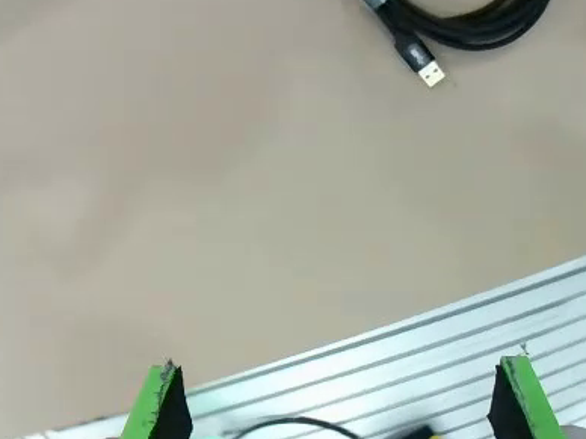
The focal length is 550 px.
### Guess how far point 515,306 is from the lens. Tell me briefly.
53.0 centimeters from the camera.

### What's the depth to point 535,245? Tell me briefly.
Roughly 35.0 centimeters from the viewpoint.

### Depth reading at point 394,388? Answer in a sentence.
That's 54.7 centimeters.

